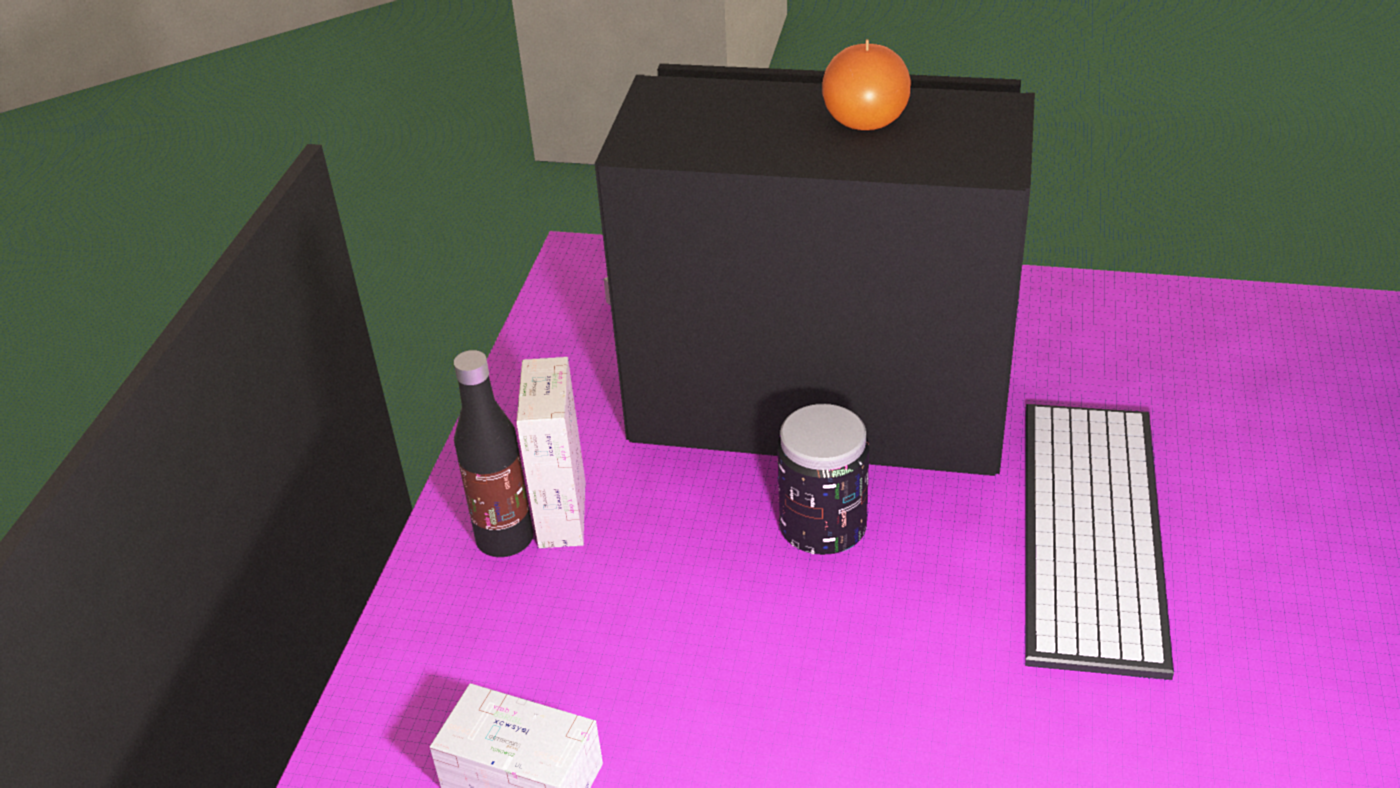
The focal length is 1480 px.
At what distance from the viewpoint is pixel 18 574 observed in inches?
54.91

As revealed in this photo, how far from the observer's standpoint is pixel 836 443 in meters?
1.397

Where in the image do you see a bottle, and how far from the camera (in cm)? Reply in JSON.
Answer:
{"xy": [490, 463], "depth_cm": 140.6}

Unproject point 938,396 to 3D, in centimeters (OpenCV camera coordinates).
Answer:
(24.0, 0.3, 148.5)

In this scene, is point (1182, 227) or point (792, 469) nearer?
point (792, 469)

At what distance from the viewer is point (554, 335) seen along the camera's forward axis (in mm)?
1764

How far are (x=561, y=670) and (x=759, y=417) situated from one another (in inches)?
13.76

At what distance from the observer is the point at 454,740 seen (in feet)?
4.073

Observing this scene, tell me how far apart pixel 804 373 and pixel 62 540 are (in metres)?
0.755

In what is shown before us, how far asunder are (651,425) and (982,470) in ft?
1.158

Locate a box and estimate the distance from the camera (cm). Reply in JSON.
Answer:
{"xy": [552, 451], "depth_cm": 141.0}

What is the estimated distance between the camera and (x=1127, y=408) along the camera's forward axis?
1610 millimetres

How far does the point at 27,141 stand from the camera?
367.3cm

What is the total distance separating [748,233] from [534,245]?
185.2cm

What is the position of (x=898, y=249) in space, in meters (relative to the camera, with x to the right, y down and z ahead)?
(0.186, -0.135, 1.381)

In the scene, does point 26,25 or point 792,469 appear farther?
point 26,25

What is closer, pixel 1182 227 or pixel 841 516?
pixel 841 516

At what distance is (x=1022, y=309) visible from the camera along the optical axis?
5.756 ft

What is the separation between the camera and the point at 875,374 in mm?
1483
